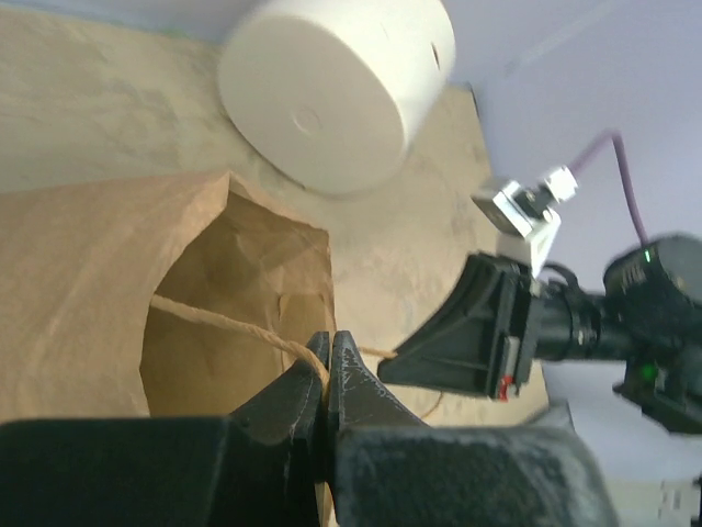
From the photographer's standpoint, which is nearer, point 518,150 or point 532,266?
point 532,266

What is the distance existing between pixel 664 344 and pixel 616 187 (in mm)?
589

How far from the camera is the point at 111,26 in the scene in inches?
19.79

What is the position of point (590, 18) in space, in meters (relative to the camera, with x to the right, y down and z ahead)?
(0.434, -0.462, 0.781)

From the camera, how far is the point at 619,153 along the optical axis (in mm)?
779

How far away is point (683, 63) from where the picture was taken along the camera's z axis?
27.23 inches

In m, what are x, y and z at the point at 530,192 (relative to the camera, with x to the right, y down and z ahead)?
(0.123, -0.053, 0.299)

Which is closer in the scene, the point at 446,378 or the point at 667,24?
the point at 446,378

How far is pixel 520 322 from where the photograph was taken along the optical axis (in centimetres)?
30.0

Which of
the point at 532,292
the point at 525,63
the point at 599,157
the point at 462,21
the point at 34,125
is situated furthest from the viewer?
the point at 525,63

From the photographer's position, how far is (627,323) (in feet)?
1.01

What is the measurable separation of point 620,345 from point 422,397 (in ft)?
1.35

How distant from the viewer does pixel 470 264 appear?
328mm

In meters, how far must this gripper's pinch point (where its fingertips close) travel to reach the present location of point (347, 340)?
0.02

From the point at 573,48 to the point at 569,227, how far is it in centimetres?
34.7

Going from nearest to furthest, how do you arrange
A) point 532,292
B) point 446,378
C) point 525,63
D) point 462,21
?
point 532,292 < point 446,378 < point 462,21 < point 525,63

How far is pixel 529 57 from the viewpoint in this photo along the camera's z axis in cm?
87.8

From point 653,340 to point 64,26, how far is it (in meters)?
0.65

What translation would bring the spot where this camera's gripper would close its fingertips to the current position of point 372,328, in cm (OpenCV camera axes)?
(3.3, 7.0, 51.0)

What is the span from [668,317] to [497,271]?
0.382 ft

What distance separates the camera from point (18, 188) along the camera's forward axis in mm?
419

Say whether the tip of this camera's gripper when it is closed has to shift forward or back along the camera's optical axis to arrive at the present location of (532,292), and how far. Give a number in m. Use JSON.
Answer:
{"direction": "forward", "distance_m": 0.145}

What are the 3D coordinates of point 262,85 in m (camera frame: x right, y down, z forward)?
(-0.104, -0.202, 0.472)

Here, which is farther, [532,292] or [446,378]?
[446,378]

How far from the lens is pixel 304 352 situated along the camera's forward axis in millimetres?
115

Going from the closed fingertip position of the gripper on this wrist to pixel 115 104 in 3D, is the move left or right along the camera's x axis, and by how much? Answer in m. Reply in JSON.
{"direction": "left", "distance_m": 0.271}

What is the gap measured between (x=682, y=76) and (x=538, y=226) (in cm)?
63.2
